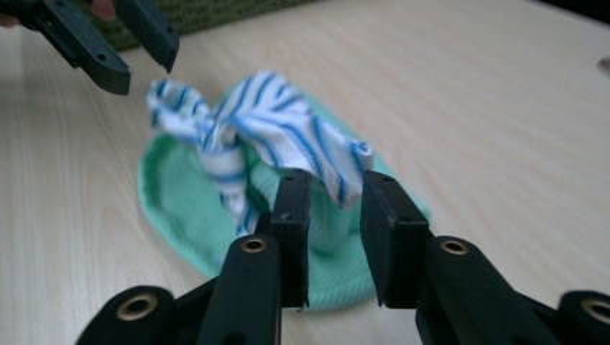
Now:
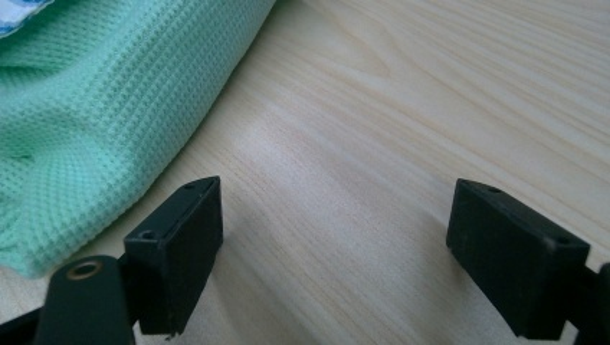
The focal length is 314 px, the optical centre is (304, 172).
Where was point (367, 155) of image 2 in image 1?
hidden
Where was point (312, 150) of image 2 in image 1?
hidden
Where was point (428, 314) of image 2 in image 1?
out of view
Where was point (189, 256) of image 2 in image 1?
on the gripper
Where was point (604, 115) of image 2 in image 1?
out of view
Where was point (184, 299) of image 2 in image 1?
on the gripper
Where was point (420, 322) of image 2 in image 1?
out of view
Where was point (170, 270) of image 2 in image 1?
on the gripper
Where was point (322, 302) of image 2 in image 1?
out of view
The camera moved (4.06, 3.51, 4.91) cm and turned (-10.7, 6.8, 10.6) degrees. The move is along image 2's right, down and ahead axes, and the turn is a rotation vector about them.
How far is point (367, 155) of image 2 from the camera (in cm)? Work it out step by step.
Match in image 1: hidden, so can't triangulate
Estimated depth ~ 12.2 cm
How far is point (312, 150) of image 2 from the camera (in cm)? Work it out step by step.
Match in image 1: hidden, so can't triangulate
Estimated depth ~ 12.3 cm
